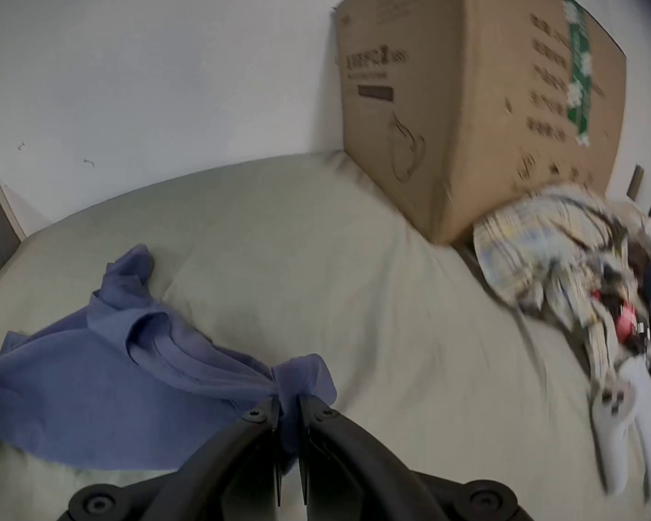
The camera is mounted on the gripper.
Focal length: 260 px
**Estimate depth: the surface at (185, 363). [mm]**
Around 207 mm

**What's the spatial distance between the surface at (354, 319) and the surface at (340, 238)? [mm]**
Around 160 mm

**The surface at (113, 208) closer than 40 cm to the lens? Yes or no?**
No

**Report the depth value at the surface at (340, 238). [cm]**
Around 40.1 cm

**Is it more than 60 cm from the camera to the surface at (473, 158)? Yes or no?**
No

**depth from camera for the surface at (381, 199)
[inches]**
Around 20.4 in

